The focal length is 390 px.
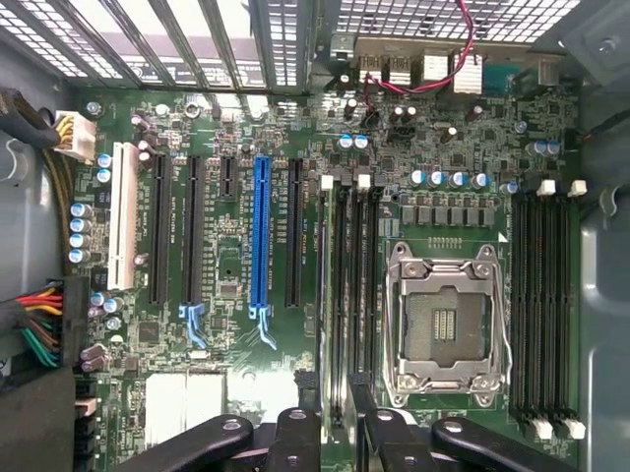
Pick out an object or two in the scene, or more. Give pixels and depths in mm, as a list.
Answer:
- motherboard (231, 398): 237 mm

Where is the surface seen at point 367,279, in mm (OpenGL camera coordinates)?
(33, -24, -242)

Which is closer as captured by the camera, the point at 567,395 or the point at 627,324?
the point at 627,324

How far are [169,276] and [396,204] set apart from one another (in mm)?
148

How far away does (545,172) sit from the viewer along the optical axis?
0.252 meters

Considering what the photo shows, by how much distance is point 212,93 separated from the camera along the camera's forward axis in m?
0.242

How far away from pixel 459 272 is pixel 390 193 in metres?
0.066

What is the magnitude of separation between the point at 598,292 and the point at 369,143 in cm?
17.2

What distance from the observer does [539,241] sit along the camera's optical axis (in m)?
0.248

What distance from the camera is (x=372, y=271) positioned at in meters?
0.242

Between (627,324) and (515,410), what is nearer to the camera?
(627,324)

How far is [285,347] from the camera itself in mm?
240

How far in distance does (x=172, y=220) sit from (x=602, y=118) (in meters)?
0.270

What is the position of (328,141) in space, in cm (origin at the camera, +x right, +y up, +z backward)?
(0.9, 6.3, -24.5)

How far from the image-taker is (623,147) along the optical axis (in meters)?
0.221

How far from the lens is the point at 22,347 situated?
196mm

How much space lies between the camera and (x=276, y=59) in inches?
7.92
